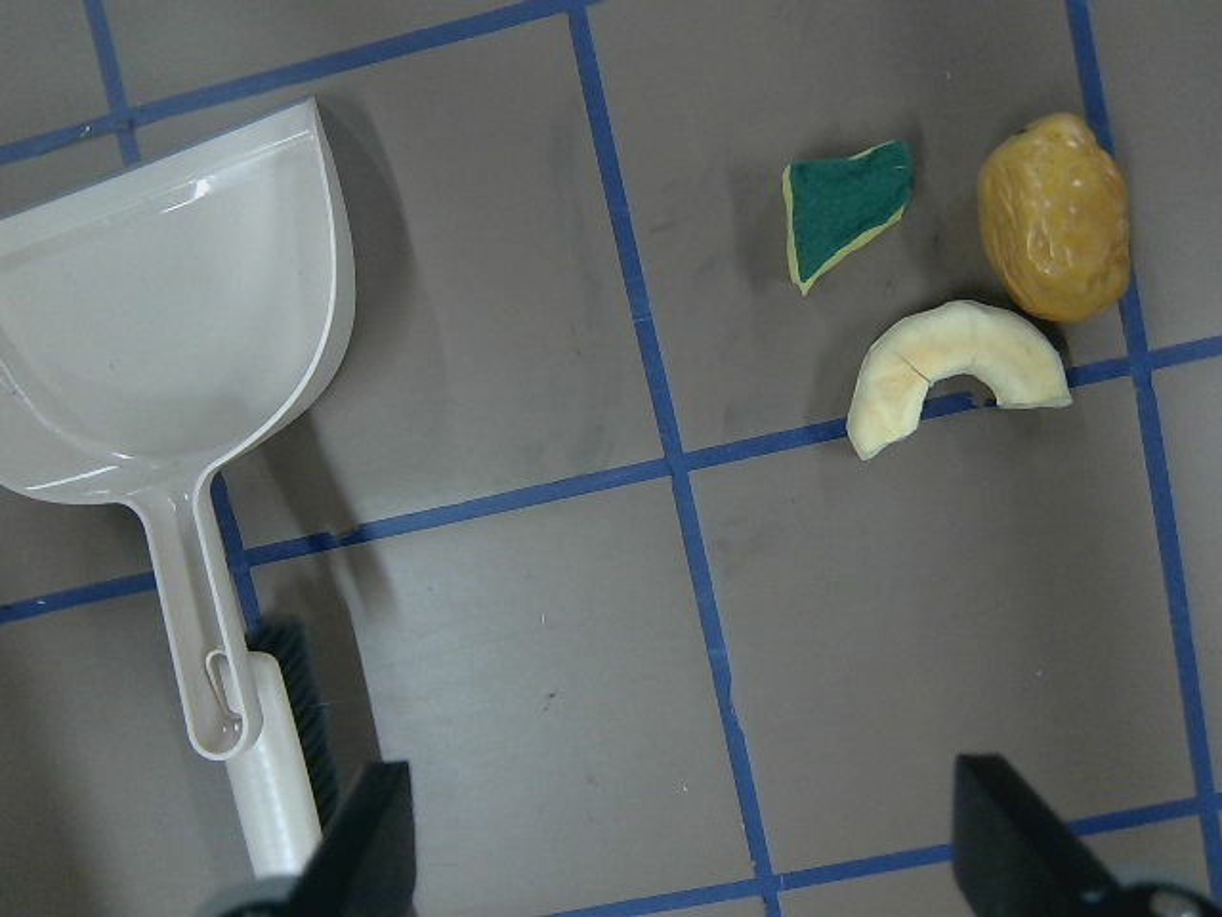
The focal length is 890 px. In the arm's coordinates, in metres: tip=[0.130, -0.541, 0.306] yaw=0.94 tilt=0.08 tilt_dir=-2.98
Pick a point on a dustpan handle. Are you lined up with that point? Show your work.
Dustpan handle: pixel (201, 616)
Going straight down, the gripper lands at: (675, 541)
Offset right in the image ≈ -0.219 m
Offset up in the image ≈ -0.021 m
Image right, in the arm's axes = (cos(yaw), sin(yaw)) = (cos(0.94), sin(0.94)) = (0.590, 0.808)
Image up, in the arm's axes = (-sin(yaw), cos(yaw)) = (-0.808, 0.590)
Move = offset right × image right + offset up × image up = -0.219 × (0.590, 0.808) + (-0.021) × (-0.808, 0.590) = (-0.112, -0.189) m
Target = tip + move = (0.130, -0.541) + (-0.112, -0.189) = (0.018, -0.730) m
Distance to move = √((-0.112)² + (-0.189)²) = 0.220 m
Lined up (within 0.02 m)? 0.220 ≥ 0.02, so no
